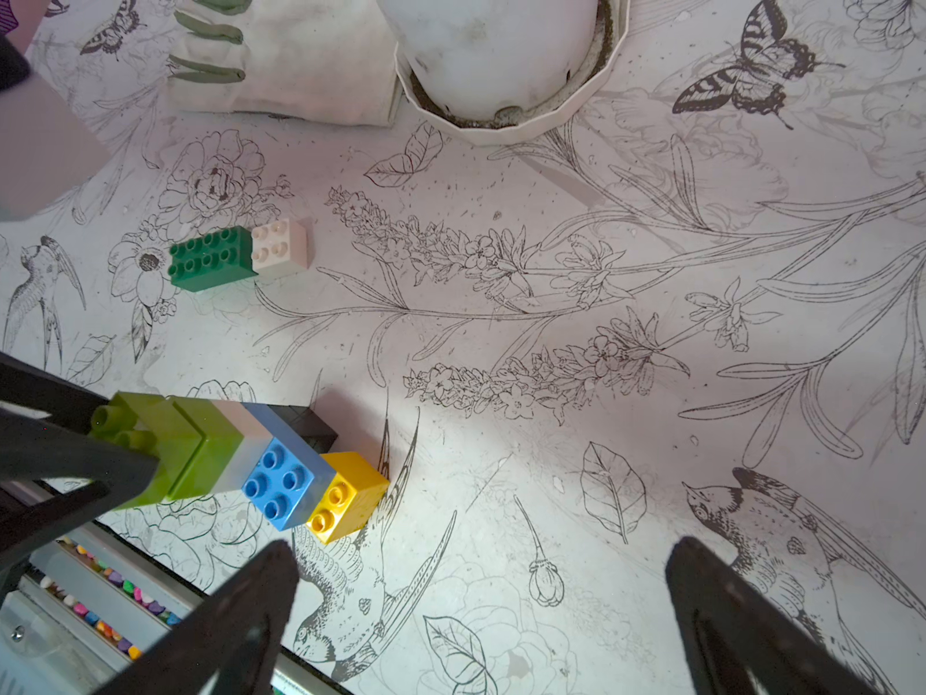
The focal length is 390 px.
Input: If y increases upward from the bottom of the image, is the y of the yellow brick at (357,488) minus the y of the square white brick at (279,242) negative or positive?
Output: negative
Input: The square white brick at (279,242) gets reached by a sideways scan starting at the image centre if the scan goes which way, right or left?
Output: left
